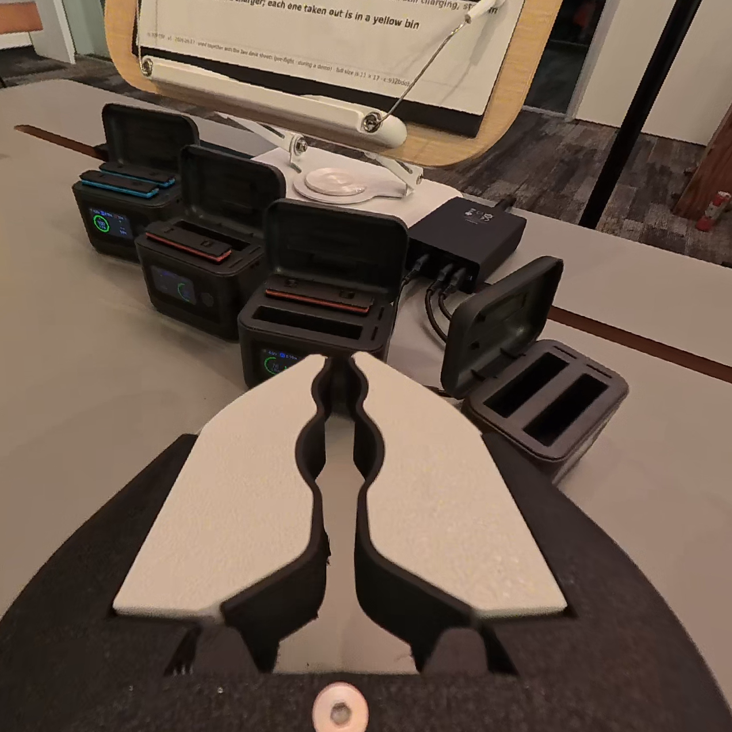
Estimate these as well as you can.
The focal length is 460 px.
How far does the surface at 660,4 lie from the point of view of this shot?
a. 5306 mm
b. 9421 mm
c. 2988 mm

c

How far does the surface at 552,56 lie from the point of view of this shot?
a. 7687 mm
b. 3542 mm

b

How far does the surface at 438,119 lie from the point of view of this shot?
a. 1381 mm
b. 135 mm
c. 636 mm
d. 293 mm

d

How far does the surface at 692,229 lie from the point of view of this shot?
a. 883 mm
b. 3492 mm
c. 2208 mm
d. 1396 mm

c

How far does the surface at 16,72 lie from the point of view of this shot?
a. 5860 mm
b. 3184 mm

b

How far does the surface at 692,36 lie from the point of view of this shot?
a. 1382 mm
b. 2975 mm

b

